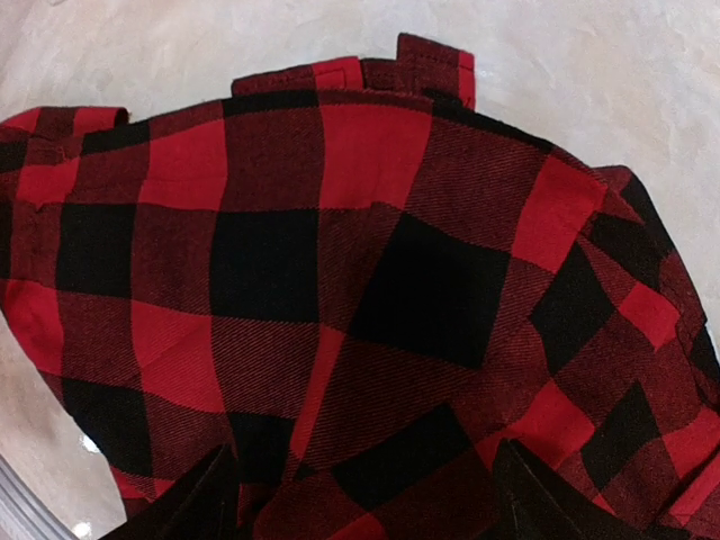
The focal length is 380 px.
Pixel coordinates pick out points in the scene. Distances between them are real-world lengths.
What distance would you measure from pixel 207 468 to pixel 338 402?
44mm

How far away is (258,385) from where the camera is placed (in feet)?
0.41

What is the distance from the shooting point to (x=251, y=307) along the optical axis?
0.411ft

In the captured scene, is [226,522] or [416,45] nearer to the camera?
[226,522]

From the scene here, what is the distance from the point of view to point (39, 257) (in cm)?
12.7

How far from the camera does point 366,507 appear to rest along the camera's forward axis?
3.97 inches

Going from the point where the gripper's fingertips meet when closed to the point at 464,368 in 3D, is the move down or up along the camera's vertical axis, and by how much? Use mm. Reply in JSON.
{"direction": "up", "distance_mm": 24}

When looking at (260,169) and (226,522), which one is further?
(260,169)

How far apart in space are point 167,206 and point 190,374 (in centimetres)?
6.4

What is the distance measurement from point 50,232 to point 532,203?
0.19 m

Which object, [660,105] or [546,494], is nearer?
[546,494]

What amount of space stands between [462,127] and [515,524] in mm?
115

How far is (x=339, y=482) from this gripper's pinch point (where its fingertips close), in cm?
1.8

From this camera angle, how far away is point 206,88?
0.15m

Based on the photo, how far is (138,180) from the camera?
5.35 inches

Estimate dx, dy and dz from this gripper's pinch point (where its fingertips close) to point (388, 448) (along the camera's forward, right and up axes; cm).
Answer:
(1.1, 0.7, 0.0)

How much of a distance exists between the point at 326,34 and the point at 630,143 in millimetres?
138

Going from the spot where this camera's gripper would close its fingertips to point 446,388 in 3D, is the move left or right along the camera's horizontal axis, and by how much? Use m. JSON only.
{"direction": "right", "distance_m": 0.023}

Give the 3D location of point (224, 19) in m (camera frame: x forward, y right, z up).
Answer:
(0.152, -0.067, 0.122)

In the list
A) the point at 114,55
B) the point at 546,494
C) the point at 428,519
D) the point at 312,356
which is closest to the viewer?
the point at 546,494

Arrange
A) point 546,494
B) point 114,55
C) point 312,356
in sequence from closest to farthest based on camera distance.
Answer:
point 546,494, point 312,356, point 114,55

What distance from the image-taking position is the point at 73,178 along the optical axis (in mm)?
135

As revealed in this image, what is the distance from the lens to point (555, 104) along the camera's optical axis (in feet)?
0.44

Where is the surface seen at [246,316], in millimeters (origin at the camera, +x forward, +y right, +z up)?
(125, -39, -16)

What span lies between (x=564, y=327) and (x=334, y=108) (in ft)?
0.34

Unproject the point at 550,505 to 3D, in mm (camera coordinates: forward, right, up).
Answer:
(60, 38, -47)

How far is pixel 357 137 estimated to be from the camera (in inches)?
4.72
